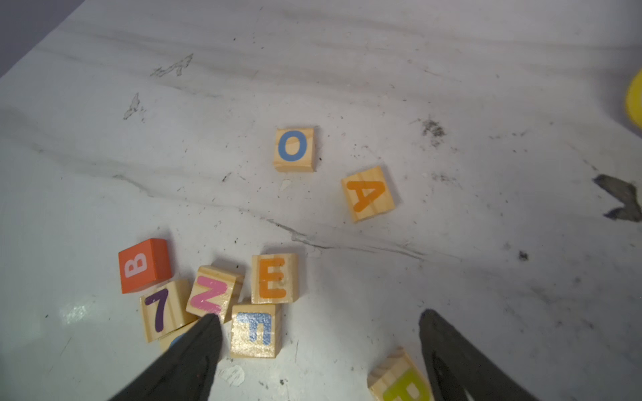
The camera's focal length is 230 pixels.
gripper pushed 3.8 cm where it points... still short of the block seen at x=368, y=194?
Yep

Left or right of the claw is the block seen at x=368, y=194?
Should be right.

